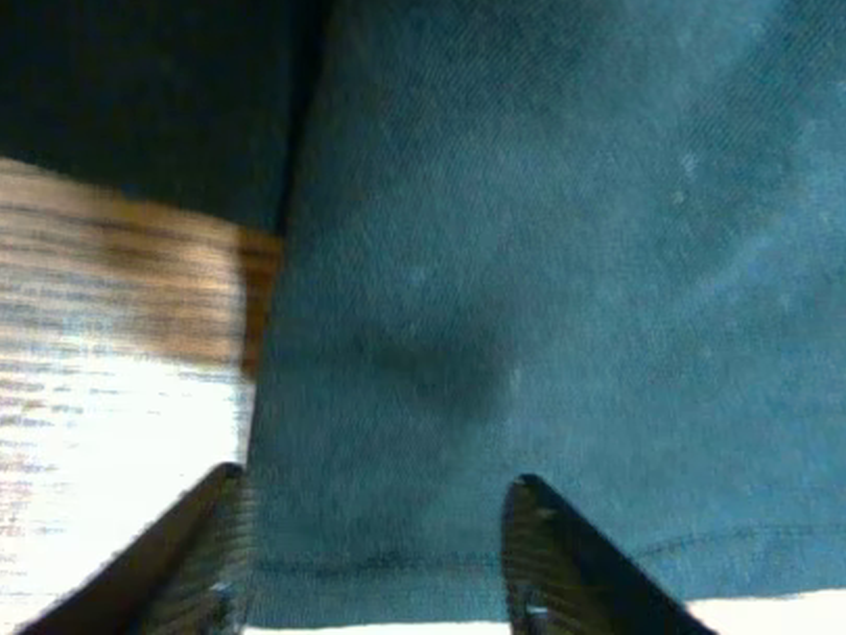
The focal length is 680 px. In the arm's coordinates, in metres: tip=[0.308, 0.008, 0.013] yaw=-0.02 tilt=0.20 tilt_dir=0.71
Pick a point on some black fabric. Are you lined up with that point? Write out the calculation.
Black fabric: at (652, 197)
Where the gripper would land: (358, 421)
Offset right in the picture: about 0.048 m
Offset up in the picture: about 0.038 m
Picture right, in the arm's axes = (cos(yaw), sin(yaw)) = (cos(-0.02), sin(-0.02)) = (1.000, -0.020)
Picture up, in the arm's axes = (-sin(yaw), cos(yaw)) = (0.020, 1.000)
Move = offset right * picture right + offset up * picture up = 0.048 * (1.000, -0.020) + 0.038 * (0.020, 1.000) = (0.049, 0.037) m
Goal = tip + move = (0.308, 0.008) + (0.049, 0.037) = (0.357, 0.045) m
Length of the move = sqrt(0.049^2 + 0.037^2) = 0.061 m
Lined up (within 0.02 m)? 0.061 >= 0.02, so no
